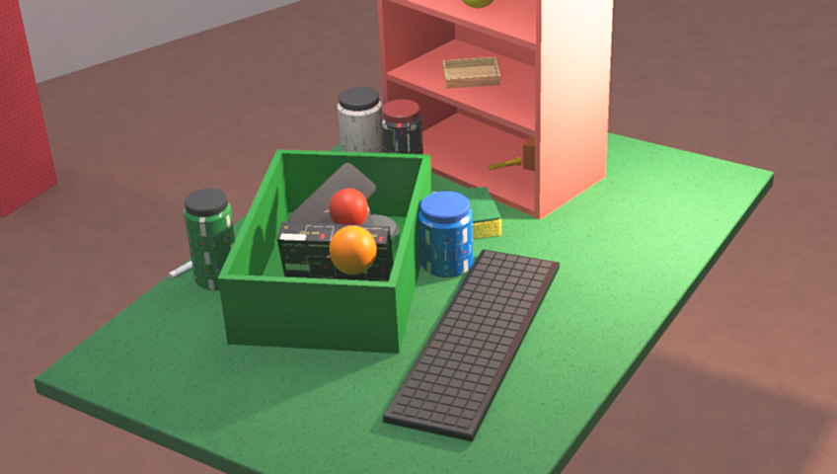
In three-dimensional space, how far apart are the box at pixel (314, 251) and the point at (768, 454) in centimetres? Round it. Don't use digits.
one hundred forty-five centimetres

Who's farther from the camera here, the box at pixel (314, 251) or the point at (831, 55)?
the point at (831, 55)

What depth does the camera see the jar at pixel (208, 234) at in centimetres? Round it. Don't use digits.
two hundred eight centimetres

